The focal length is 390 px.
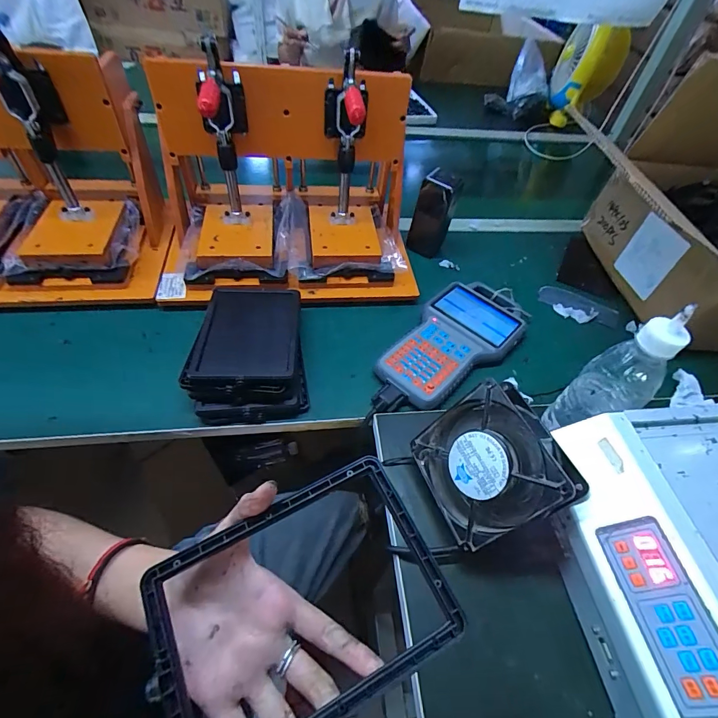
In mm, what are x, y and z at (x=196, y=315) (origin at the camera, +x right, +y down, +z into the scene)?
(-228, -61, 544)

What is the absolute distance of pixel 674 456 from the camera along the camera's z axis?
0.322 meters

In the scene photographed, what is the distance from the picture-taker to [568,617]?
0.344m

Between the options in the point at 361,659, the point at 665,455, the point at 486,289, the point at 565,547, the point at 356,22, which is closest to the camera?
the point at 361,659

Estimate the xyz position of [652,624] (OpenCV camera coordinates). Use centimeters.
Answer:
(20.2, 18.3, 26.6)

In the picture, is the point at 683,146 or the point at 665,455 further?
the point at 683,146

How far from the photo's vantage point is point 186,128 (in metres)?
0.515

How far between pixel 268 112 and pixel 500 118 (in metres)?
0.985

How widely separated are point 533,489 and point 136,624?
33.6 cm

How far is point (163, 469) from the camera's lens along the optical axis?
972mm

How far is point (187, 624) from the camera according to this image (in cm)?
25.1

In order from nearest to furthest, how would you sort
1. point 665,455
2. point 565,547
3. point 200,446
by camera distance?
1. point 665,455
2. point 565,547
3. point 200,446

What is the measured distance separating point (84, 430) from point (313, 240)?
38.1 cm

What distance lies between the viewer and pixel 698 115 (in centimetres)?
58.8

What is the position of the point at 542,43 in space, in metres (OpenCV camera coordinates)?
(0.654, -1.125, 1.381)

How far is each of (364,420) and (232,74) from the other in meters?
0.468

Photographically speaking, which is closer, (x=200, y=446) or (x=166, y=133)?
(x=166, y=133)

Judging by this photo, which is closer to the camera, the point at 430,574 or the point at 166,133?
the point at 430,574

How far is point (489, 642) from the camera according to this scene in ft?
1.095

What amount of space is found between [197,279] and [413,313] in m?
0.319

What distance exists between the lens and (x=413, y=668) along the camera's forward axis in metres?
0.214

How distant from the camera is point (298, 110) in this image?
0.521 meters

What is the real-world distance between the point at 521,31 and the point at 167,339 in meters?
1.637
